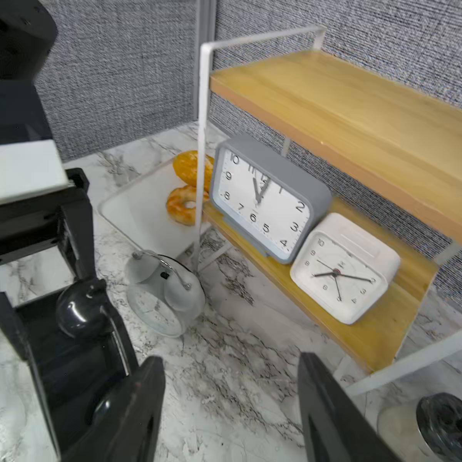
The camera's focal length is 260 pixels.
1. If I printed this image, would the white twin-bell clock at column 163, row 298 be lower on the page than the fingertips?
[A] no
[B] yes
A
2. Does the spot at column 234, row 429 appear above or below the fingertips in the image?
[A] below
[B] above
A
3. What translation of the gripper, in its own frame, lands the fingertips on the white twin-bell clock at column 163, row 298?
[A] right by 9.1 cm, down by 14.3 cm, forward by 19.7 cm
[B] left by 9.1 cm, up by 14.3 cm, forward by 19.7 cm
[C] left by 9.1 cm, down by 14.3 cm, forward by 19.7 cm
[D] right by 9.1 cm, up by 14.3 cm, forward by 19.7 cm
C
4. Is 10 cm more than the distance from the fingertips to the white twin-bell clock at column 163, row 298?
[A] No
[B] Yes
A
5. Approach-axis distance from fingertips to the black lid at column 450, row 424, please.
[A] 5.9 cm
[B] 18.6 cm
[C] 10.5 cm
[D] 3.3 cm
C
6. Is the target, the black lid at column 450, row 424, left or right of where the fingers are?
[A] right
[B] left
A
